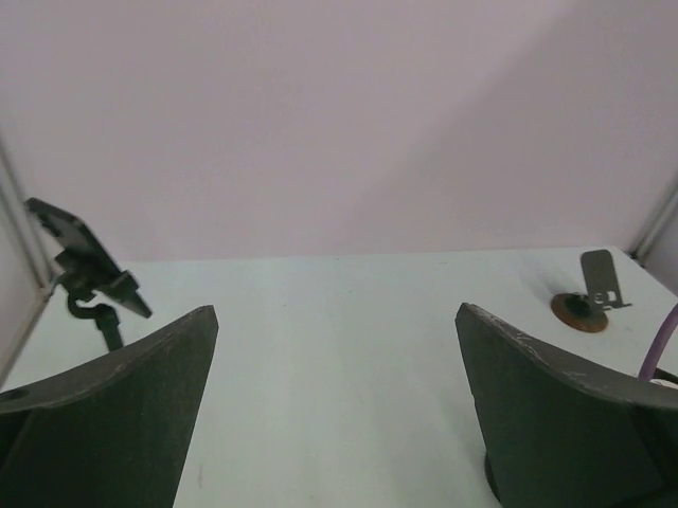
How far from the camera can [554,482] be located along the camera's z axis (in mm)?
83

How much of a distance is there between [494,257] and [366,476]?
1.727 feet

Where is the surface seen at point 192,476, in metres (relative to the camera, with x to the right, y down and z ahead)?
(-0.162, 0.236, 0.441)

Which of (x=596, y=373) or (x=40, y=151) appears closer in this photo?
(x=596, y=373)

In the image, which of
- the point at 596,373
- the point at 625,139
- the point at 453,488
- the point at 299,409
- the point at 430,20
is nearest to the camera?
the point at 596,373

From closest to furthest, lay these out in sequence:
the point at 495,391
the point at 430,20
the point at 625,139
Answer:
1. the point at 495,391
2. the point at 430,20
3. the point at 625,139

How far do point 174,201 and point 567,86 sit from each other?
659 millimetres

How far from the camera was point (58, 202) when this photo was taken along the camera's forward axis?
62.8 cm

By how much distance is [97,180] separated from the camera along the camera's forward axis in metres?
0.618

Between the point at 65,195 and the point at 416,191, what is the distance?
1.851 feet

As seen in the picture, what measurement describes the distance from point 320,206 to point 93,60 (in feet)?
1.239

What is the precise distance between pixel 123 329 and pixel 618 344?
2.522 feet

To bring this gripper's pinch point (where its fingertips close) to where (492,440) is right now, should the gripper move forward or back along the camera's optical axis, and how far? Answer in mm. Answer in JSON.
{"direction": "back", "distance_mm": 31}

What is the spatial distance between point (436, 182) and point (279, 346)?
390mm

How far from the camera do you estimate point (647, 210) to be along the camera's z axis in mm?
868

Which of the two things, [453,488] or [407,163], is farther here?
[407,163]

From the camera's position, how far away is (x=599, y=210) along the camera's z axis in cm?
84.2

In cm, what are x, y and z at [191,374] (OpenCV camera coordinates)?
(-4.5, 3.5, 12.3)

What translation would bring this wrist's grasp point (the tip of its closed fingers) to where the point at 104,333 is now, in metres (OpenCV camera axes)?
(-0.248, 0.063, 0.281)

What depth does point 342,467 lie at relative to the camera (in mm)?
465

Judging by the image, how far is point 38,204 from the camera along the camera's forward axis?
1.124 feet

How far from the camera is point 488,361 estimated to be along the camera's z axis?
11.9cm

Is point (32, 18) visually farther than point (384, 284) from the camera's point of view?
No

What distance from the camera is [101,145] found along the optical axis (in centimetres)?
58.8

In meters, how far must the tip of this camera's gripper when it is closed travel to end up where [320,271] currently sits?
0.596

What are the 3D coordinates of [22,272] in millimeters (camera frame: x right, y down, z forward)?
(-499, 24, 639)

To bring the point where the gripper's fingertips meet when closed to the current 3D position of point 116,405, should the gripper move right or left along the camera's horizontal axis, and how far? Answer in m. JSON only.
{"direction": "left", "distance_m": 0.044}
